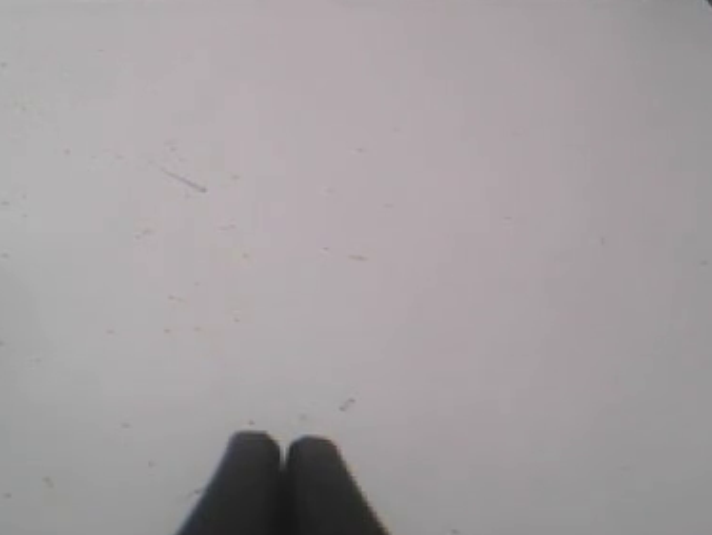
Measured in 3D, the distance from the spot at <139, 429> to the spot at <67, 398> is 3.5 centimetres.
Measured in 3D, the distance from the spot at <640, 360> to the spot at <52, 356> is 24.1 centimetres.
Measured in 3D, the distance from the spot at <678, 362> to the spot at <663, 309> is 3.3 centimetres.
